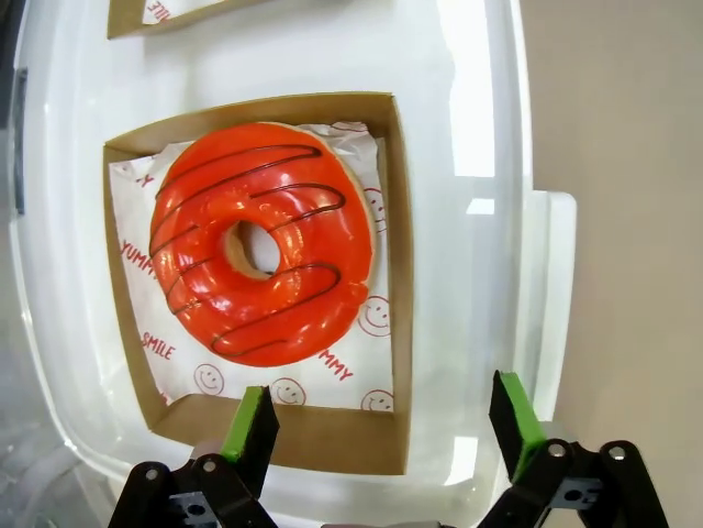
<question>Which object, pixel (422, 480) or pixel (648, 110), has more distance to the camera?</question>
<answer>Pixel (422, 480)</answer>
<question>how far is it pixel (648, 110) to pixel (458, 197)
Round it.</question>
<answer>10cm</answer>
<question>Tell which is farther away: pixel (52, 327) or pixel (458, 197).</question>
<answer>Pixel (52, 327)</answer>
<question>distance from camera to pixel (415, 253)? Round it.</question>
<answer>15cm</answer>
<question>does pixel (437, 212) sit further than 40cm away from the lens
Write 1 for yes and 0 for no.</question>
<answer>0</answer>
<question>What's the z-distance of pixel (628, 238) from the camera? Round it.</question>
<answer>14cm</answer>
